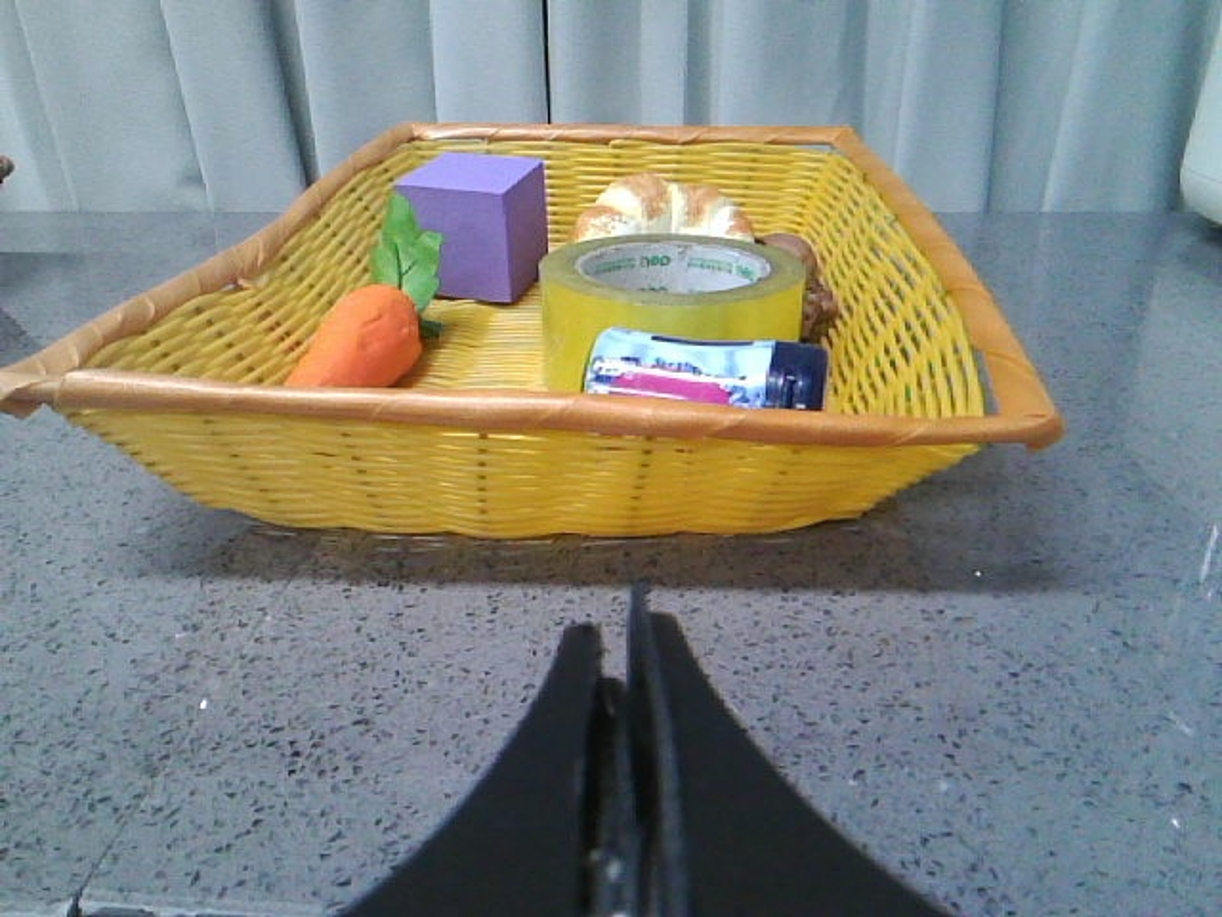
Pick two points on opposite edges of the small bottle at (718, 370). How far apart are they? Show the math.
Actual span ~ 7.6 cm
Opposite edges: (588, 361), (826, 379)
Span in the image = sqrt((826 - 588)**2 + (379 - 361)**2) = 239 px
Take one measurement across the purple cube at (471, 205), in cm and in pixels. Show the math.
Actual span ~ 8.1 cm
Opposite edges: (471, 153), (471, 298)
Span in the image = 298 - 153 = 145 px
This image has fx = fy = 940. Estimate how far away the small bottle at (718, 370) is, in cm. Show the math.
Distance = focal length * actual span / span in the image = 940 * 7.6 / 239 = 29.9 cm
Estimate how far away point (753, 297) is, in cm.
35.3
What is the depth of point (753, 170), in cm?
57.7
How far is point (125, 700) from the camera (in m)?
0.243
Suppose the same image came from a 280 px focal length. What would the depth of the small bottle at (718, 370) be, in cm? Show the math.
Distance = focal length * actual span / span in the image = 280 * 7.6 / 239 = 8.9 cm
